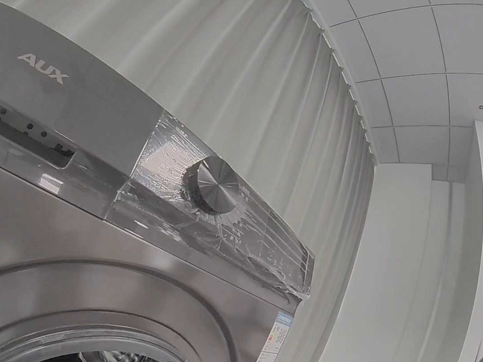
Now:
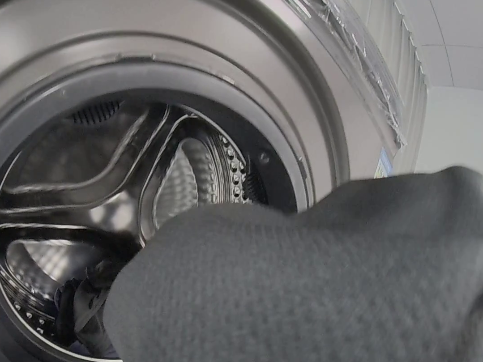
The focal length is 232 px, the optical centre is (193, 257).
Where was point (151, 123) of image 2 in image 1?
hidden
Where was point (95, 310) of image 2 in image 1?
out of view
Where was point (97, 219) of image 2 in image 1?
hidden
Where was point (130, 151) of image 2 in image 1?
hidden
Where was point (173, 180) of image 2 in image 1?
hidden
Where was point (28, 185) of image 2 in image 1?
out of view
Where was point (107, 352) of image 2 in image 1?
out of view
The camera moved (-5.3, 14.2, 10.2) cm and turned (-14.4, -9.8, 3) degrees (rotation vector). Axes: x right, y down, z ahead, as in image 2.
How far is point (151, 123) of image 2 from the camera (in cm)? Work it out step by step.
In image 1: hidden, so can't triangulate
Estimated depth ≈ 38.7 cm
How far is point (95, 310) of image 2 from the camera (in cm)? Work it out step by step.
In image 1: out of view, so can't triangulate
Estimated depth ≈ 31.2 cm
